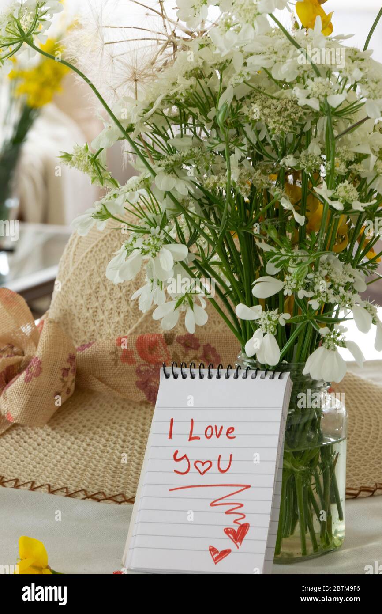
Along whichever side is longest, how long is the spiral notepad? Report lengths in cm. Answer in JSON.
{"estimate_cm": 14.2}

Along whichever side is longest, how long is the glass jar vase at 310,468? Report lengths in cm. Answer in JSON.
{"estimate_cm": 13.5}

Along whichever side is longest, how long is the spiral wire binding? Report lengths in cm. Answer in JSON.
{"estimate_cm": 8.5}

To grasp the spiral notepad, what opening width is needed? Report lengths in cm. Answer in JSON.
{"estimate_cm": 9.3}

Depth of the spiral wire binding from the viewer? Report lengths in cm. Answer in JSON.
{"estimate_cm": 70.8}

